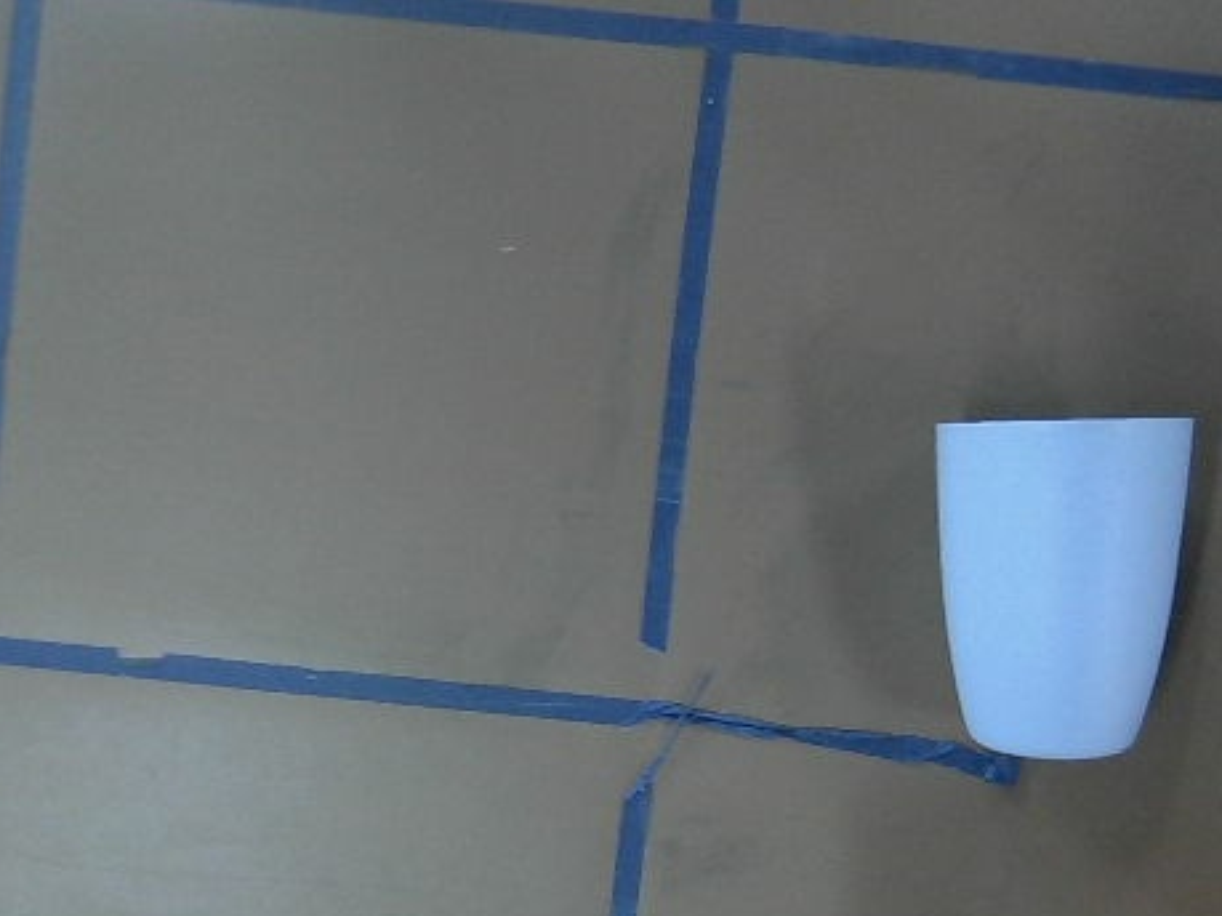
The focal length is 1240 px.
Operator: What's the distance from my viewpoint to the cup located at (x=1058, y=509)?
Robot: 37.7 cm
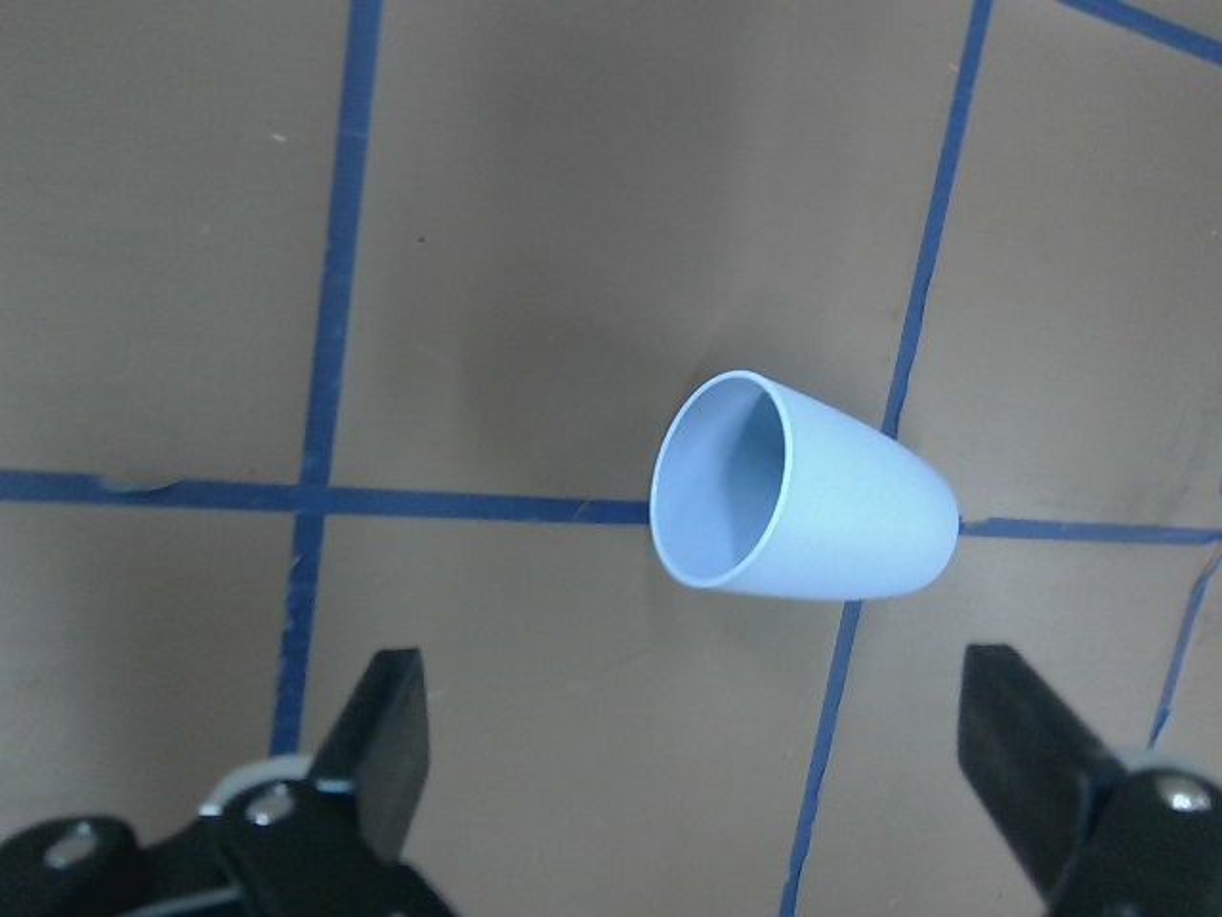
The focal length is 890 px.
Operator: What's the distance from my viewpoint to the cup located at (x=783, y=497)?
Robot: 29.4 cm
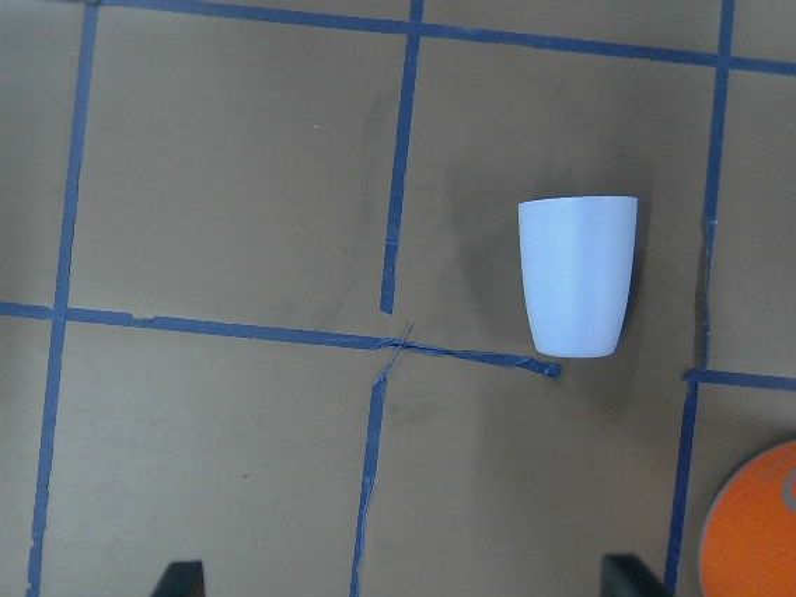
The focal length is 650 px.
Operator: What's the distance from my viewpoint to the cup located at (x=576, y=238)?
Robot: 42.8 cm
